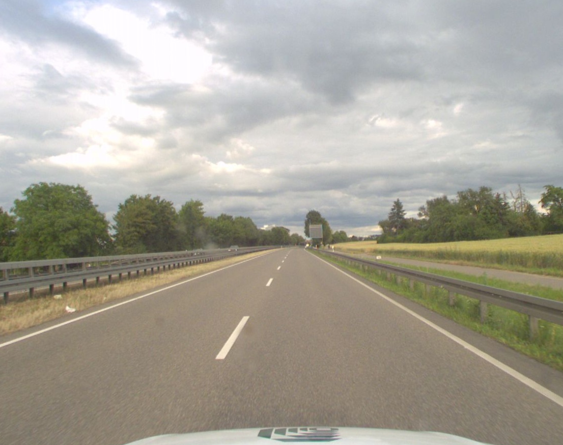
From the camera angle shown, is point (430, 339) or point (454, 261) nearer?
point (430, 339)

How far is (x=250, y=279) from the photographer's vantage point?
71.8ft

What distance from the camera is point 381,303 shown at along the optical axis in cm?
1216

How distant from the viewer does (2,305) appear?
1408cm

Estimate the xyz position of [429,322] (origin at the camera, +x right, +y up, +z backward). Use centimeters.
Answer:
(283, -187, -925)

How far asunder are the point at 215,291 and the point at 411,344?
9.80m

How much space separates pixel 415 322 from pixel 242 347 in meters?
3.70

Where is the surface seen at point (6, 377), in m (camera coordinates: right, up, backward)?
(-3.29, -1.83, -5.91)

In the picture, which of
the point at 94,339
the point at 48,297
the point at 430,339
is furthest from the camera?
the point at 48,297

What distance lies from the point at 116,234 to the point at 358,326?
60.9 metres

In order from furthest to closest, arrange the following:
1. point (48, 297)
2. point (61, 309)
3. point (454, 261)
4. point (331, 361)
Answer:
point (454, 261) > point (48, 297) > point (61, 309) > point (331, 361)

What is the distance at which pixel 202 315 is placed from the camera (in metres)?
10.7

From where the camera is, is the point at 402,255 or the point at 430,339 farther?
the point at 402,255

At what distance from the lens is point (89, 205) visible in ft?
209

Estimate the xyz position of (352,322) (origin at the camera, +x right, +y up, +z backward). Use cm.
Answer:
(138, -191, -942)

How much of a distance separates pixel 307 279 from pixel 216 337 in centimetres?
1319

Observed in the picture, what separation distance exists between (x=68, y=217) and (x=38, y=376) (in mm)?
55506

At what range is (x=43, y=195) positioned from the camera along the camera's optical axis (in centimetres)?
5875

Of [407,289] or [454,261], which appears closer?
[407,289]

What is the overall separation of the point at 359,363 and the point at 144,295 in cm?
1059

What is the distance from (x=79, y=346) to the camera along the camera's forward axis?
7555 mm

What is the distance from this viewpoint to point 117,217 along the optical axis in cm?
6462

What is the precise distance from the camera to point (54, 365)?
638 cm
